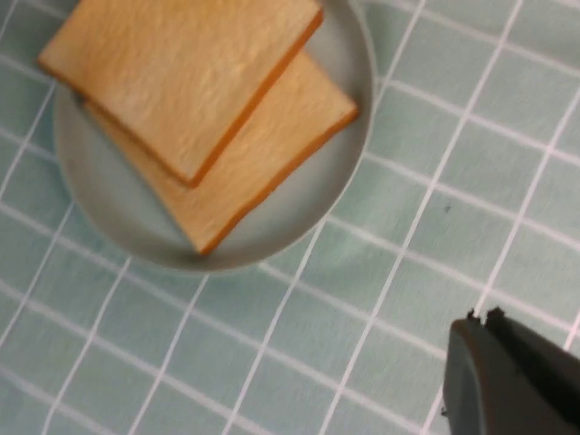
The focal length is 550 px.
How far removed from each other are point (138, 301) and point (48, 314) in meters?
0.06

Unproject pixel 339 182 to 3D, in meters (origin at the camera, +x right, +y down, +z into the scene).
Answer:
(0.028, -0.020, 0.312)

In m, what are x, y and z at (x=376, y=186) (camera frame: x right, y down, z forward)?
(0.049, -0.017, 0.316)

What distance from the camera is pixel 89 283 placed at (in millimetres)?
333

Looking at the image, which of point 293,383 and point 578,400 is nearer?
point 578,400

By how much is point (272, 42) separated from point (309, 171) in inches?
2.93

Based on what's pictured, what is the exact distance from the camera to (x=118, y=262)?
1.089ft

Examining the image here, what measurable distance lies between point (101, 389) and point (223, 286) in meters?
0.10

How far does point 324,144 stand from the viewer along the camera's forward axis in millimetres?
322

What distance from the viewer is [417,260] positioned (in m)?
0.31

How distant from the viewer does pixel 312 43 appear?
32.8 cm

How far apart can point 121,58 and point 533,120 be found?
0.760 ft

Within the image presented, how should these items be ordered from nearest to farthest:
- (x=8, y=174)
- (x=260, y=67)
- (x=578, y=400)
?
1. (x=578, y=400)
2. (x=260, y=67)
3. (x=8, y=174)

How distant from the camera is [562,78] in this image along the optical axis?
1.014 ft

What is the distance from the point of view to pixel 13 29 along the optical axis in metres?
0.36

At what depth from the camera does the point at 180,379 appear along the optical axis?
31.6cm

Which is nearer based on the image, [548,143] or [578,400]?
[578,400]

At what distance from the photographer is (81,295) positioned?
33.2cm

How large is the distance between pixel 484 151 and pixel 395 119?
0.170ft

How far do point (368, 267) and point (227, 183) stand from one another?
0.305 ft

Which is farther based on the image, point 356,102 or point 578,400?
point 356,102

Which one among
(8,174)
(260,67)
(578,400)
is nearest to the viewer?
(578,400)

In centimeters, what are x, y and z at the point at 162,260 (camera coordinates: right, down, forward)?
(-7.4, 2.5, 31.5)
